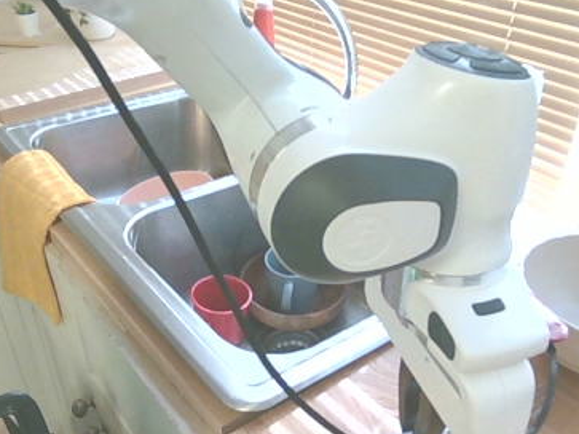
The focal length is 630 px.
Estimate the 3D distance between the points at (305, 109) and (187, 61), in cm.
7.9
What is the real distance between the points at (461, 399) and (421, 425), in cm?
10.3
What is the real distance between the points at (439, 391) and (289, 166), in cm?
21.4
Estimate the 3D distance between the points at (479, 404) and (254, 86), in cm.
25.2
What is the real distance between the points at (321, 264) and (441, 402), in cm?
17.2
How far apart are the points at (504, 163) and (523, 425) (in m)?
0.17
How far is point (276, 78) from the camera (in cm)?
41.8
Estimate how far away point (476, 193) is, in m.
0.37
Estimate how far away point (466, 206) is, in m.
0.37
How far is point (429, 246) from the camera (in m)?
0.36
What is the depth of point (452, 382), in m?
0.44
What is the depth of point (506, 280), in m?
0.42
